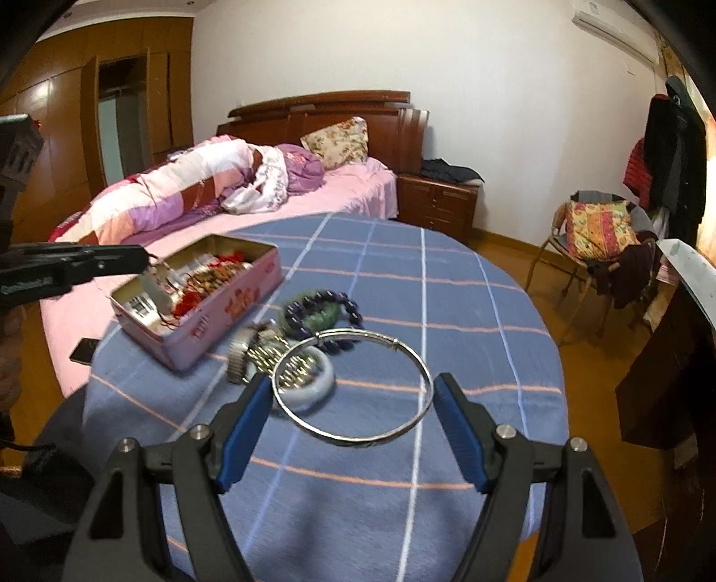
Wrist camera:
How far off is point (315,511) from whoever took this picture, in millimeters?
Its depth is about 139 millimeters.

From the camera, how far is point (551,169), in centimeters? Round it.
Depth: 140 centimeters.

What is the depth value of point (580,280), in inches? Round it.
That's 41 inches.

